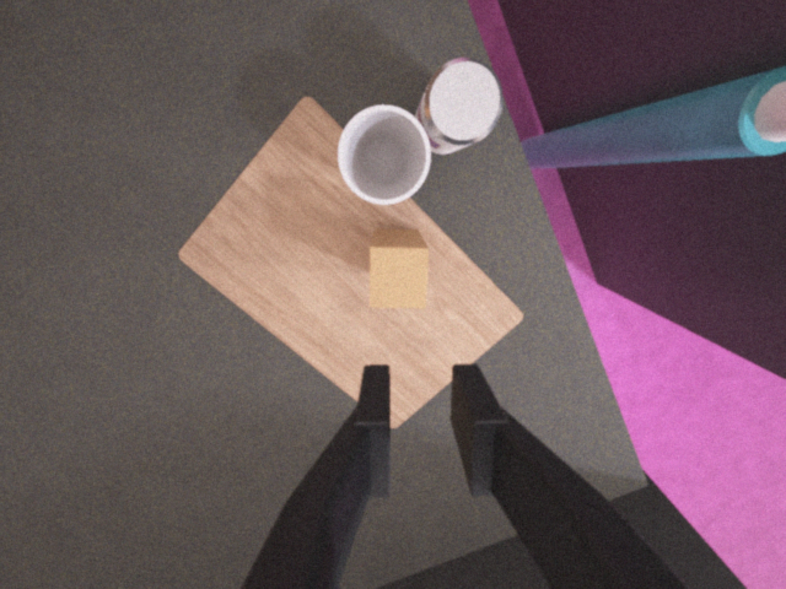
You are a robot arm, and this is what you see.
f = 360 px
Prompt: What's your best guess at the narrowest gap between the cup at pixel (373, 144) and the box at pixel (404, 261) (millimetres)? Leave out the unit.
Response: 38

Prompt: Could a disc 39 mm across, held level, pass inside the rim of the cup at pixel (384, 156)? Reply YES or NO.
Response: YES

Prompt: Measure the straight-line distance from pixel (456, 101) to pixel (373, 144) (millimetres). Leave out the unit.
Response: 136

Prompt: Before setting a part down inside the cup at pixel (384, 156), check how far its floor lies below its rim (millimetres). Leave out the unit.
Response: 107

